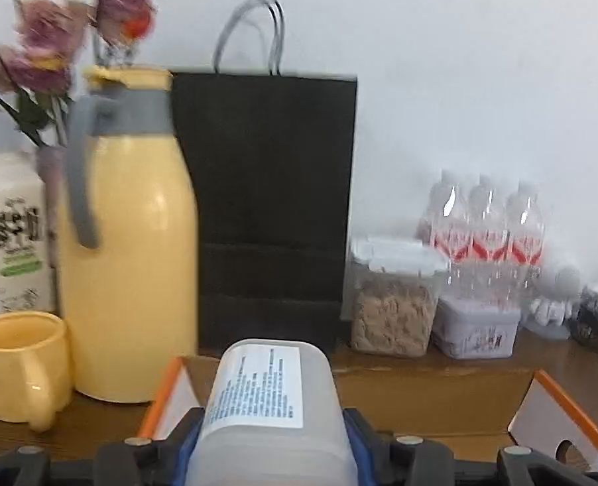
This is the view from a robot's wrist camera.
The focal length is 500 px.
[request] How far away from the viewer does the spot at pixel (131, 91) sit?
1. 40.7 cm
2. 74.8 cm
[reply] 1
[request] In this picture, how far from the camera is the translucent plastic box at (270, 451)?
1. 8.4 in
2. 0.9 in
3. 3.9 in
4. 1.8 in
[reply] 3
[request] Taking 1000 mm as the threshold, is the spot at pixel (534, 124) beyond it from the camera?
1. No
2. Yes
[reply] 1
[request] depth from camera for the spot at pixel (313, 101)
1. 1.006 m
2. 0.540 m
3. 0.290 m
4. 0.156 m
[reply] 2
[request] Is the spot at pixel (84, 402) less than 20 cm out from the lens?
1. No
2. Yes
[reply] 1
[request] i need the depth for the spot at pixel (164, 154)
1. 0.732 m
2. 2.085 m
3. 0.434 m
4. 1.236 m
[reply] 3
